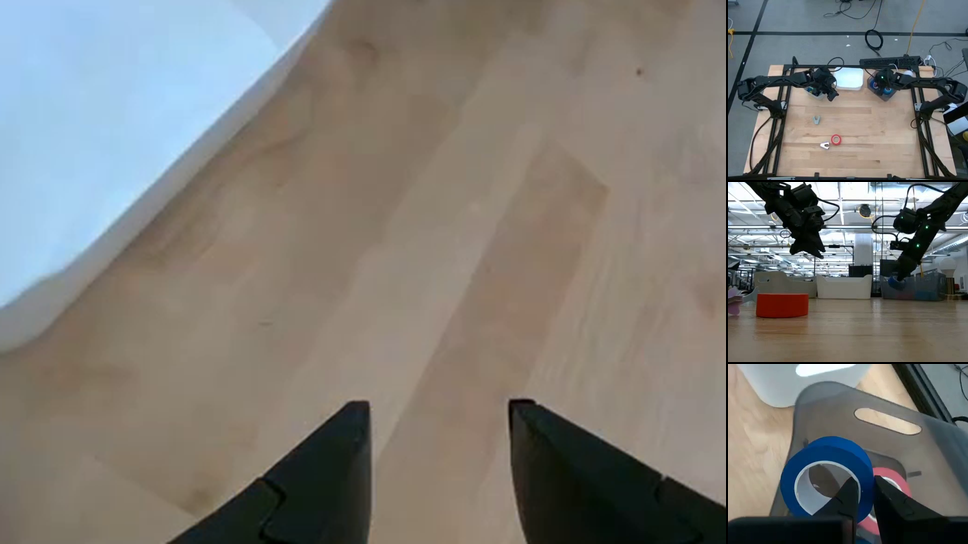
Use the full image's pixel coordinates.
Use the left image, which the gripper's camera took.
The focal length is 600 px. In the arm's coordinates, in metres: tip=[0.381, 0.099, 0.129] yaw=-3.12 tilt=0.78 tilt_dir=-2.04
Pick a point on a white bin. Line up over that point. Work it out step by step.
White bin: pixel (7, 141)
Where the gripper would land: (263, 468)
Error right in the picture ≈ -0.102 m
Error up in the picture ≈ 0.108 m
Picture right, in the arm's axes = (cos(yaw), sin(yaw)) = (cos(-3.12), sin(-3.12)) = (-1.000, -0.022)
Picture up, in the arm's axes = (-sin(yaw), cos(yaw)) = (0.022, -1.000)
Move = error right × picture right + error up × picture up = -0.102 × (-1.000, -0.022) + 0.108 × (0.022, -1.000) = (0.104, -0.106) m
Target = tip + move = (0.381, 0.099) + (0.104, -0.106) = (0.485, -0.007) m
Length of the move = √(0.104² + (-0.106)²) = 0.148 m
Already lined up (within 0.02 m)? 0.148 ≥ 0.02, so no
